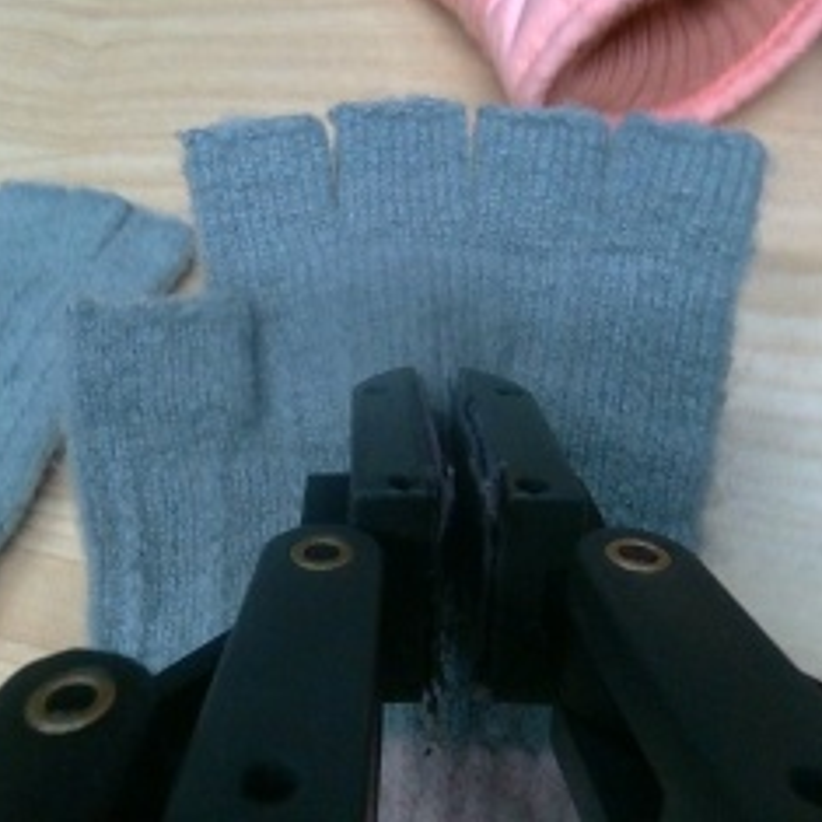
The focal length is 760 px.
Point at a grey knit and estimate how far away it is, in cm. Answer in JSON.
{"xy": [522, 250], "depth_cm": 11.3}
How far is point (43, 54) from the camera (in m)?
0.265
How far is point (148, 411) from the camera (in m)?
0.114
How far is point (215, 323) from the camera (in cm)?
11.3
